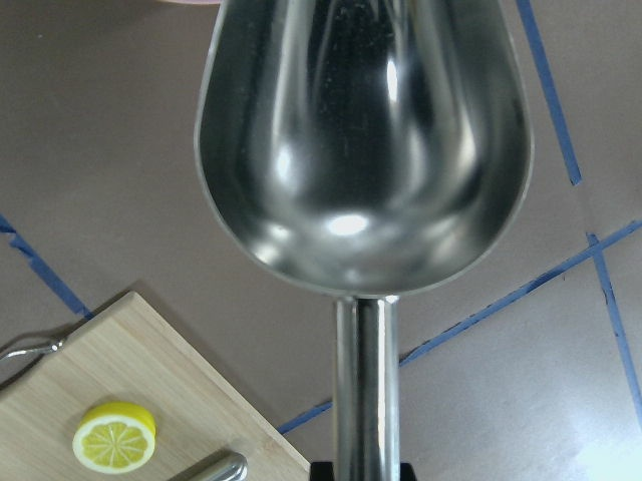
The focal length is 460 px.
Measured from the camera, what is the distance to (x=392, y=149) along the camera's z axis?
0.439ft

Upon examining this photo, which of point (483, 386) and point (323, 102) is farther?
point (483, 386)

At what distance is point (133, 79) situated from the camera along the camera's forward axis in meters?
0.300

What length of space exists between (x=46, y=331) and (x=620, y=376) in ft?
1.811

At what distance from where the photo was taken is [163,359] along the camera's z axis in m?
0.359

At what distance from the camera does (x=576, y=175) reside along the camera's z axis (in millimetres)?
396

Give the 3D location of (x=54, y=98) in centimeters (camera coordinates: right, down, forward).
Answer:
(-17.1, -9.0, 29.5)

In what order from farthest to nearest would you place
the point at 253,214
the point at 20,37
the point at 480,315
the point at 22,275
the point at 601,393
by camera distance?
the point at 601,393
the point at 480,315
the point at 22,275
the point at 20,37
the point at 253,214

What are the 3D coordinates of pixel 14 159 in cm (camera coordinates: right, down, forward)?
(-20.2, -5.2, 30.3)

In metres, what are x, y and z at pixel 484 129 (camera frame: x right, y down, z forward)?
(0.048, -0.033, 0.138)

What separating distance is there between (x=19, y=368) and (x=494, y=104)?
37.9cm

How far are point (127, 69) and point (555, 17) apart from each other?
0.305 meters

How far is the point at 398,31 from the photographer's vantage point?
0.452ft

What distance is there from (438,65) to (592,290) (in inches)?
15.44

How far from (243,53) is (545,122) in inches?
12.29

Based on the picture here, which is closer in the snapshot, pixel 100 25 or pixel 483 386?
pixel 100 25

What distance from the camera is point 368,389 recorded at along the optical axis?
4.37 inches

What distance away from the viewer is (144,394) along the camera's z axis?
1.202 ft

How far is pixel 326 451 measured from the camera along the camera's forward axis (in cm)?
44.5

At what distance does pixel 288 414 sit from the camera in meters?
0.422

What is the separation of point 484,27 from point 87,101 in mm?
256

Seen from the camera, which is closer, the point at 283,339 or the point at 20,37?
the point at 20,37

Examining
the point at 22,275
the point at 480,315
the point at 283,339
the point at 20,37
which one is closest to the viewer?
the point at 20,37
